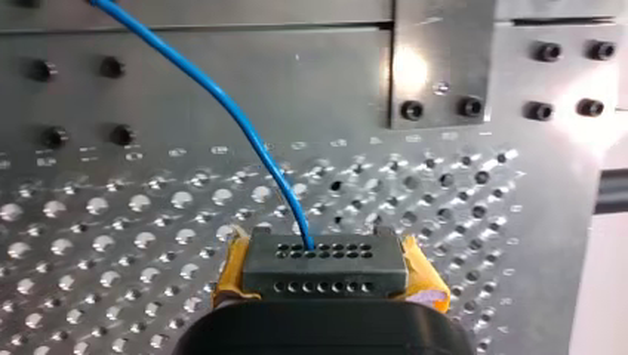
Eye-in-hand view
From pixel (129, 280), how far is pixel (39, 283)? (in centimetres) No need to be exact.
4 cm
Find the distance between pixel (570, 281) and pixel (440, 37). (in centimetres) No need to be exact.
17 cm
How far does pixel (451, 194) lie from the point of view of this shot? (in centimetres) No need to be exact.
24 cm
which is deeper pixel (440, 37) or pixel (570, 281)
pixel (570, 281)
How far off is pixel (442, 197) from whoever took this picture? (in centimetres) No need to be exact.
24 cm
